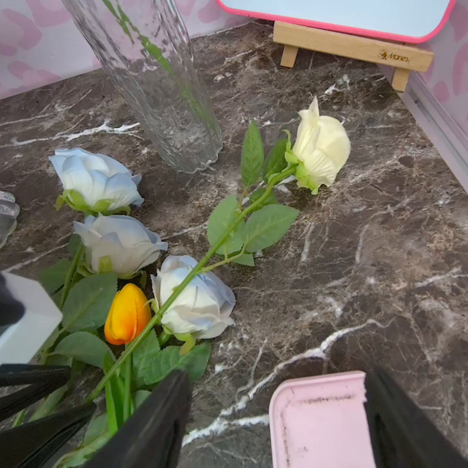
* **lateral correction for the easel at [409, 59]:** Right.
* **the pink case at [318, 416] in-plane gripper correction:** Right 1 inch and down 4 inches.
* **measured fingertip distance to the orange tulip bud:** 7 inches.
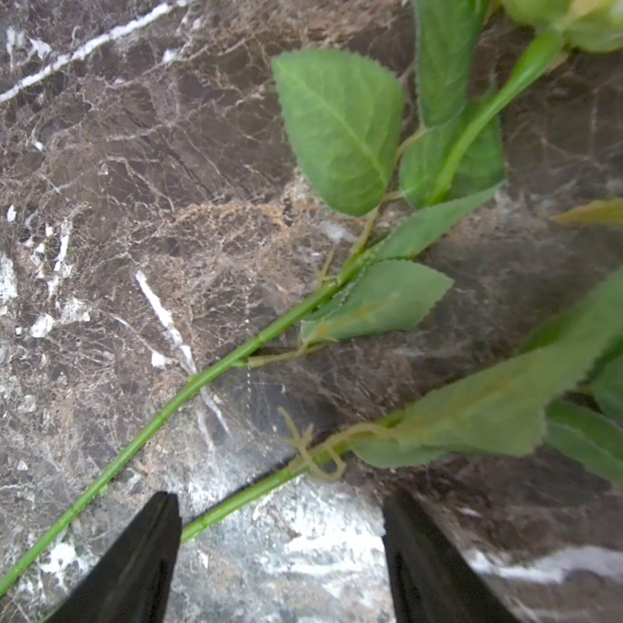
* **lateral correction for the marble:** Left.
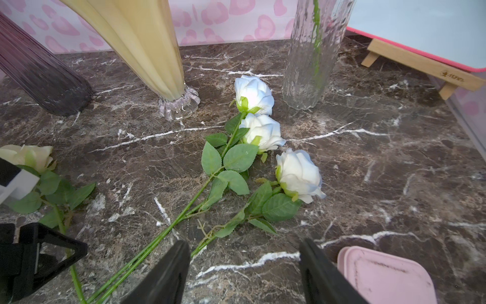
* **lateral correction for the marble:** Right.
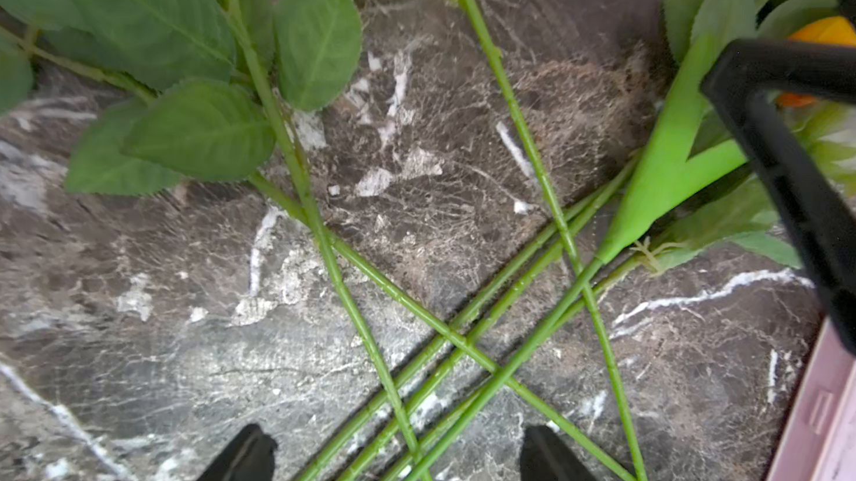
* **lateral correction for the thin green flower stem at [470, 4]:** Right.
